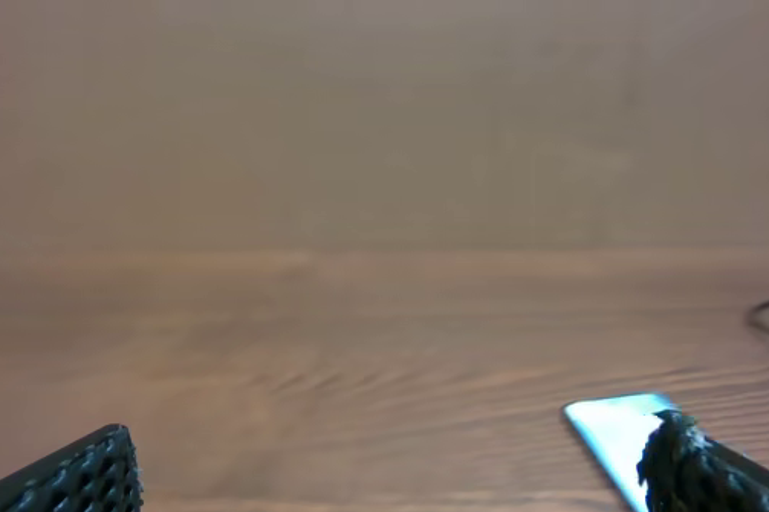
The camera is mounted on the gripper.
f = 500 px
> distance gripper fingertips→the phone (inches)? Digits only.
12.0
